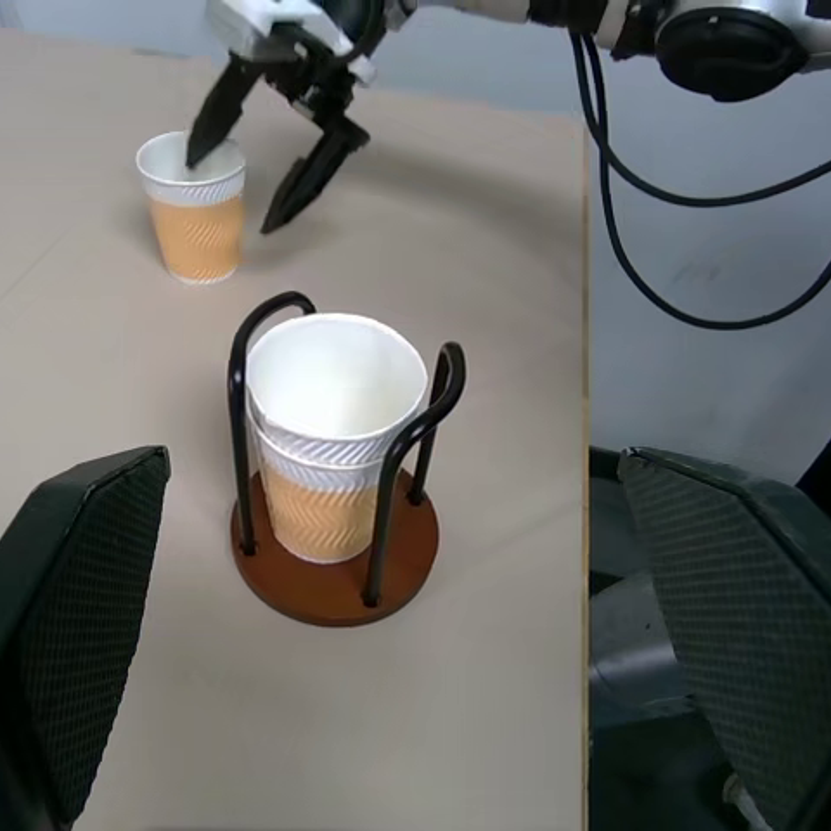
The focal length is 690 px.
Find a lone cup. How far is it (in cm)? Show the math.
Pixel: (194, 208)
Endpoints: (149, 206), (243, 206)
Span in pixels = 243 - 149 = 94 px
Actual span ≈ 6.0 cm
Depth = focal length · actual span / span in pixels = 690 · 6.0 / 94 = 44.0 cm
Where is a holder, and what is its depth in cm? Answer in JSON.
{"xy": [331, 596], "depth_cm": 31.3}
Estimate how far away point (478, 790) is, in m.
0.271
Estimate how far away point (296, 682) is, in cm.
29.6
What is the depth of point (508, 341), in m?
0.445
